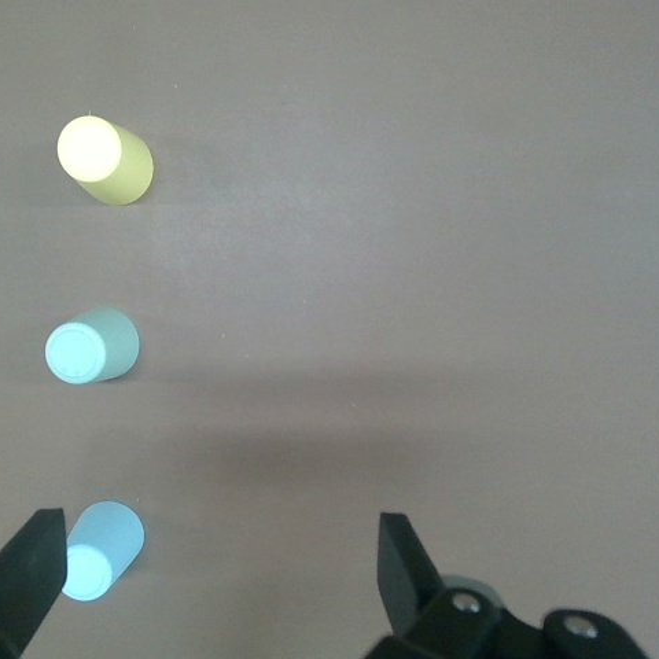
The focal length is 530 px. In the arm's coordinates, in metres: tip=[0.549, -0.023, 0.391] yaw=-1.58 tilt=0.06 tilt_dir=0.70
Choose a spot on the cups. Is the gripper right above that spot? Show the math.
Cups: pixel (88, 345)
Going straight down, the gripper lands at: (264, 362)
Error right in the image ≈ -0.153 m
Error up in the image ≈ 0.029 m
Image right, in the arm's axes = (cos(yaw), sin(yaw)) = (cos(-1.58), sin(-1.58)) = (-0.009, -1.000)
Image up, in the arm's axes = (-sin(yaw), cos(yaw)) = (1.000, -0.009)
Move = error right × image right + error up × image up = -0.153 × (-0.009, -1.000) + 0.029 × (1.000, -0.009) = (0.030, 0.153) m
Goal = tip + move = (0.549, -0.023) + (0.030, 0.153) = (0.579, 0.130) m
Distance to move = √(0.030² + 0.153²) = 0.156 m
Lined up (within 0.02 m)? 0.156 ≥ 0.02, so no
